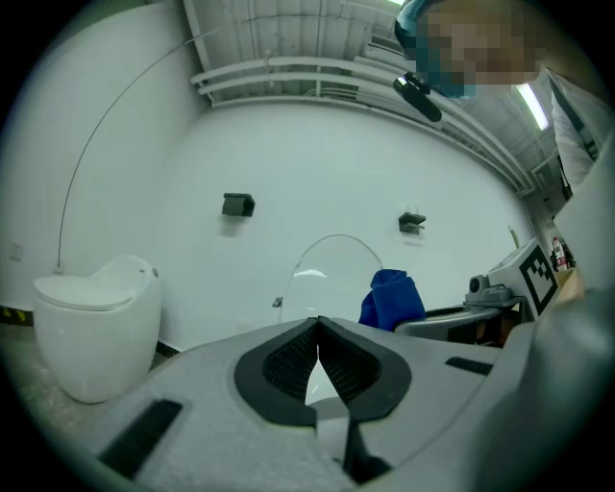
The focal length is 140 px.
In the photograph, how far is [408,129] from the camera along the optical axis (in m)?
1.245

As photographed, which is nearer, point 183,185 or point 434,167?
point 183,185

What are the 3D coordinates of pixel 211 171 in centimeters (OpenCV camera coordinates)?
(-78.9, -58.6, 95.0)

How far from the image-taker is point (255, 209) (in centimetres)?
86.9

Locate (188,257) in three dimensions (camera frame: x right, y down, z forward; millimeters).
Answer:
(-777, 76, 762)

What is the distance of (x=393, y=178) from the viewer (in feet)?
3.284

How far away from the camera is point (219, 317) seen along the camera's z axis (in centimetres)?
68.0

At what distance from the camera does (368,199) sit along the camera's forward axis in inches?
36.56

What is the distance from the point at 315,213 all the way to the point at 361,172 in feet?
1.686

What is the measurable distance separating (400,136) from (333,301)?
174.9 centimetres

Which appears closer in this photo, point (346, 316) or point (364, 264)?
point (346, 316)

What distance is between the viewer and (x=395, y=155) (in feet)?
3.553

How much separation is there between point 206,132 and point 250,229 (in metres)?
1.361

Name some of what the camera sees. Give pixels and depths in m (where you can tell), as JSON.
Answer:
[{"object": "lid", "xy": [331, 273], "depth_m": 0.472}, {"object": "cloth", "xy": [392, 298]}]

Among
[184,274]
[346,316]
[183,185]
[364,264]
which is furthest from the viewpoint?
[183,185]

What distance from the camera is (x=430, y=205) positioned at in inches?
37.62

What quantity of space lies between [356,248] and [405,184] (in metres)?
0.908

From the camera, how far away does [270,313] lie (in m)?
0.705
